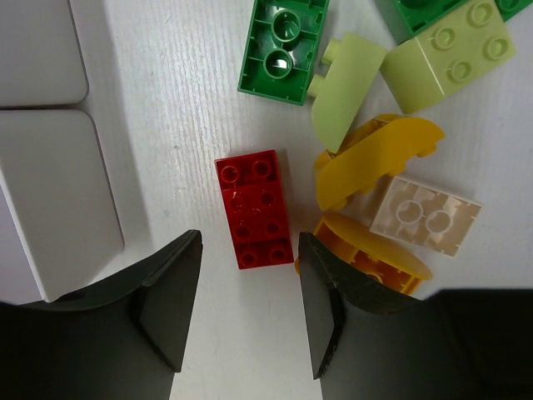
- In a left-right flipped copy of this image, is the gripper to the left or right of the yellow arch?
1: right 2: left
- 1
- Measuring in pixels up from the bottom edge of the photo, is the green brick at (x=282, y=46) at a greater height than the pale brick at (x=425, y=215)?
1: no 2: yes
- 2
- If a text caption were centered exactly between the green brick at (x=282, y=46) and the yellow arch, on which side of the caption would the green brick at (x=282, y=46) be: right or left?
1: left 2: right
- 1
- Sliding the green brick at (x=282, y=46) straight sideways in the image until it meets the pale brick at (x=425, y=215), which direction would it travel: left or right?
1: right 2: left
- 1
